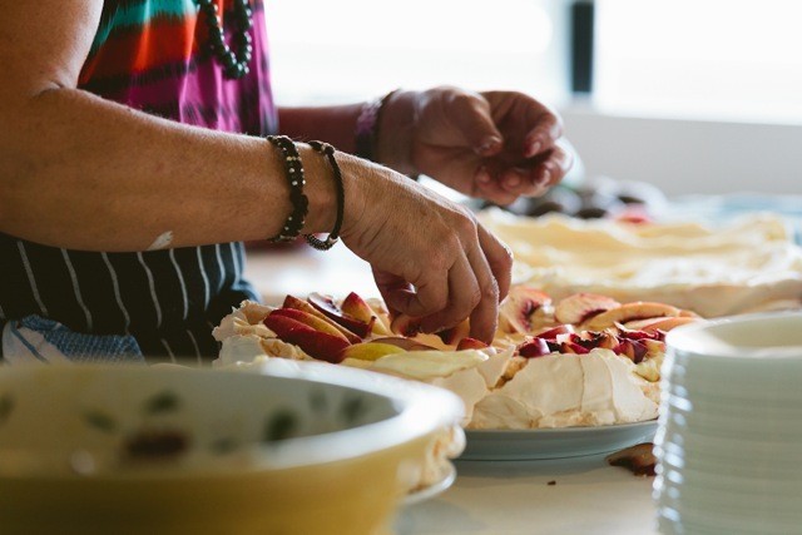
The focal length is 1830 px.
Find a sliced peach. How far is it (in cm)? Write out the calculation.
Position in the image: (629, 315)
Edges: (582, 325), (678, 308)
Apparent size = sqrt((678 - 582)^2 + (325 - 308)^2) = 97 px
Actual size ≈ 7.0 cm
Distance from the camera = focal length * actual size / apparent size = 1830 * 7.0 / 97 = 132.1 cm
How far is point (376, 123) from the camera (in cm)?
153.9
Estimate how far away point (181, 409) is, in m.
0.813
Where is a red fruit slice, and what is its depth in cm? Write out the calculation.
Position in the image: (307, 338)
Edges: (265, 318), (341, 355)
Apparent size = sqrt((341 - 265)^2 + (355 - 318)^2) = 85 px
Actual size ≈ 5.2 cm
Distance from the camera = focal length * actual size / apparent size = 1830 * 5.2 / 85 = 112.0 cm
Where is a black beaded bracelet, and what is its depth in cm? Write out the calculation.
Position in the image: (340, 199)
Edges: (327, 249), (331, 145)
Apparent size = sqrt((331 - 327)^2 + (249 - 145)^2) = 104 px
Actual size ≈ 6.6 cm
Distance from the camera = focal length * actual size / apparent size = 1830 * 6.6 / 104 = 116.1 cm
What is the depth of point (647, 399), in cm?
109.1
